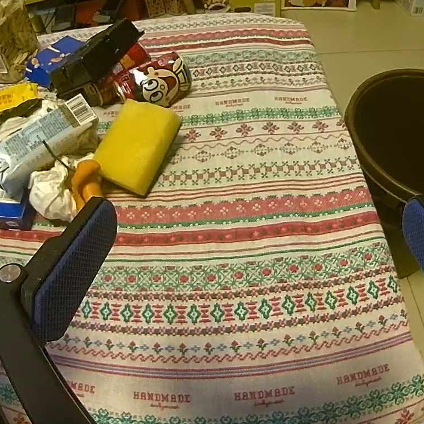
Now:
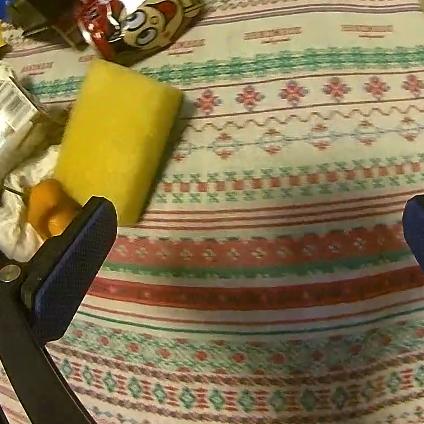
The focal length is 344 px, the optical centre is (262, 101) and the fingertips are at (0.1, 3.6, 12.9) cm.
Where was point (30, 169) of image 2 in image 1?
[73, 160]
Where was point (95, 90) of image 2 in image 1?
[128, 115]
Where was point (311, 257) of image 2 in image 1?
[258, 211]
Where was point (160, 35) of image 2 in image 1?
[164, 97]
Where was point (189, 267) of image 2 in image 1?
[178, 221]
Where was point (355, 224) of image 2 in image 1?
[285, 193]
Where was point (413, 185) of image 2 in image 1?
[321, 175]
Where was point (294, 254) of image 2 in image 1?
[247, 209]
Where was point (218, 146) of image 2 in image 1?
[199, 156]
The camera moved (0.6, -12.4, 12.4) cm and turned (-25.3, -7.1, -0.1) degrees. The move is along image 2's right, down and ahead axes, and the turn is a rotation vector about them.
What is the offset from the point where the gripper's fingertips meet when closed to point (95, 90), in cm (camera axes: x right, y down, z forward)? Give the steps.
Match in image 1: (128, 115)
Lens distortion: large, but it has little effect on this depth
Without the rotation = (128, 115) rotated by (25.3, 7.1, 0.1) degrees = (167, -42)
Parallax in y = -42 - 90 = -132 px
Pixels from centre = -42 - 101 = -143 px
Depth = (focal length * move down - pixels from centre * move ahead) / parallax = (344 * (-12.4) - (-143) * 12.4) / (-132) = (-4265.6 - (-1773.2)) / (-132) = -2492.4 / (-132) = 18.9 cm
Right of the camera ≈ -10.0 cm
Down from the camera ≈ -0.6 cm
Offset = (right, down, depth) - fingertips = (-10.0, -0.6, 18.9) - (0.1, 3.6, 12.9) = (-10.1, -4.2, 6.0) cm
Would closing now pinch that exact spot? no
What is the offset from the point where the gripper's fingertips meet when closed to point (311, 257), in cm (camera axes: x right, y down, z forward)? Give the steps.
Match in image 1: (258, 211)
Lens distortion: large, but it has little effect on this depth
Without the rotation = (258, 211) rotated by (25.3, 7.1, 0.1) degrees = (301, 55)
Parallax in y = 55 - 257 = -202 px
Pixels from centre = 55 - 101 = -46 px
Depth = (focal length * move down - pixels from centre * move ahead) / parallax = (344 * (-12.4) - (-46) * 12.4) / (-202) = (-4265.6 - (-570.4)) / (-202) = -3695.2 / (-202) = 18.3 cm
Right of the camera ≈ 2.9 cm
Down from the camera ≈ 9.0 cm
Offset = (right, down, depth) - fingertips = (2.9, 9.0, 18.3) - (0.1, 3.6, 12.9) = (2.8, 5.4, 5.4) cm
Would closing now pinch that exact spot? no
